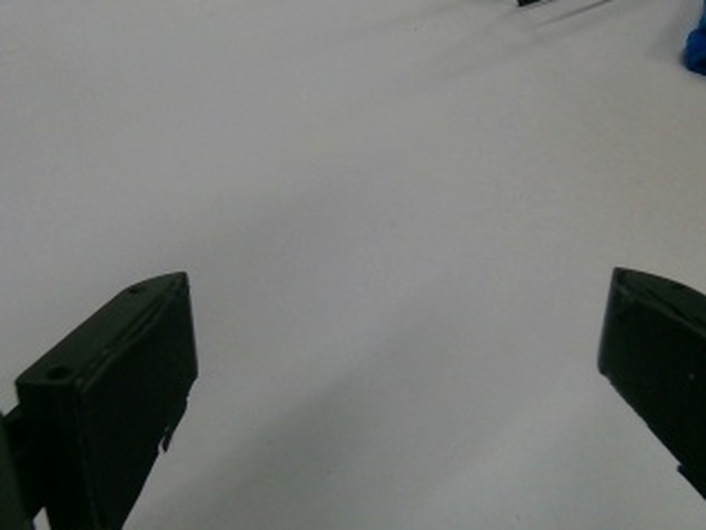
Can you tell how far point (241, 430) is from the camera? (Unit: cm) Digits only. 14.3
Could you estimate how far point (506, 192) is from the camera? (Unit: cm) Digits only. 21.6
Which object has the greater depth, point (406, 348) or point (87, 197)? point (87, 197)
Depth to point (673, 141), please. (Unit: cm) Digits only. 24.9
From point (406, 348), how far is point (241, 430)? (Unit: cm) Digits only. 5.9
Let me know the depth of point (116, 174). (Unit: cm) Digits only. 20.3
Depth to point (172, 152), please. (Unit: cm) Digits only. 21.4
